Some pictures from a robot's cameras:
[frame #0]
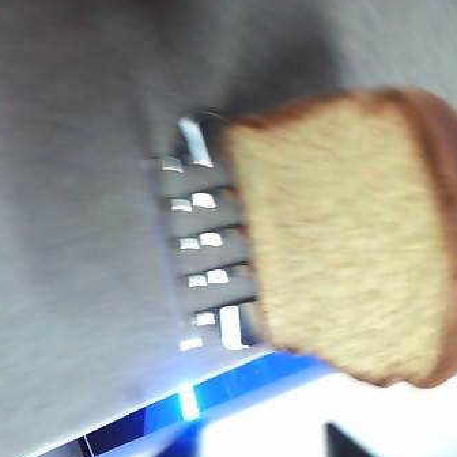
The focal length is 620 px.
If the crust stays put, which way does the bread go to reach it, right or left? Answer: right
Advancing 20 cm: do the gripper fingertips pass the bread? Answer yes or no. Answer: yes
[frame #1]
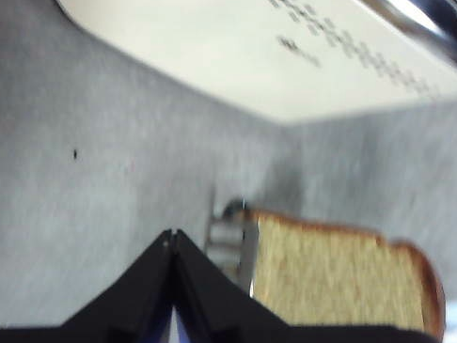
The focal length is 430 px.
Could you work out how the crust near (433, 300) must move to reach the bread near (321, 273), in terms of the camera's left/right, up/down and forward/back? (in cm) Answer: left by 4.7 cm, then up by 0.1 cm, then forward by 5.4 cm
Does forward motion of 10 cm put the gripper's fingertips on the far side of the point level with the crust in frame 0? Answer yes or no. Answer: yes
